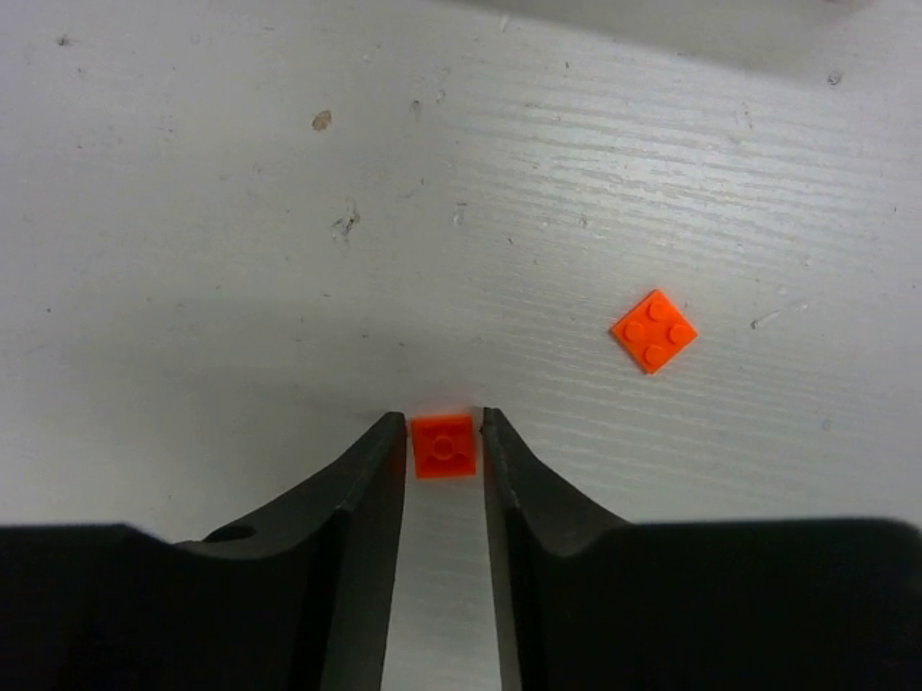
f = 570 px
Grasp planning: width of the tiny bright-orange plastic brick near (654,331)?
0.016m
